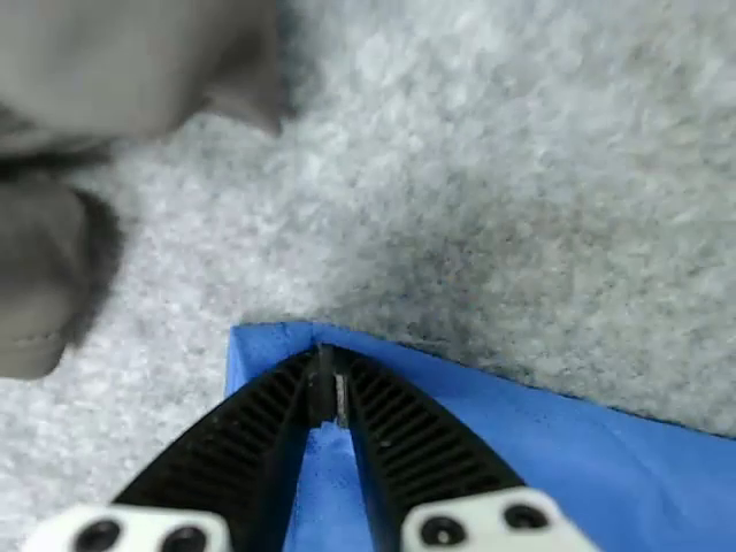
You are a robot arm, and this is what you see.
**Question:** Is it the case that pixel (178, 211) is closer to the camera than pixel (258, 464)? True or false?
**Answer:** false

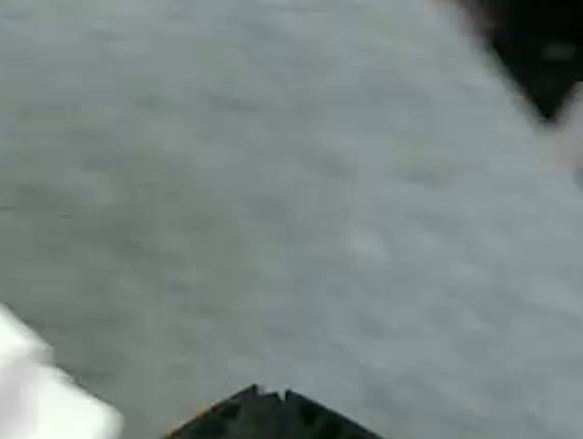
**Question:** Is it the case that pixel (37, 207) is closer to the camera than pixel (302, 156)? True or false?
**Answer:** true

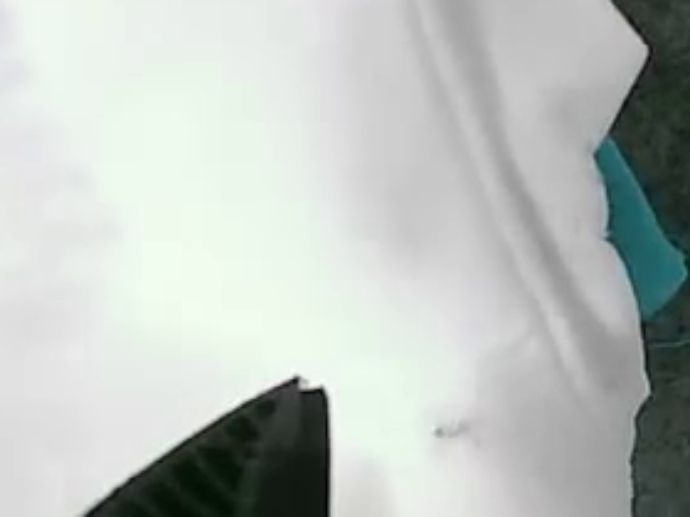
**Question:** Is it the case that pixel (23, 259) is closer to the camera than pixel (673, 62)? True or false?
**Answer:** true

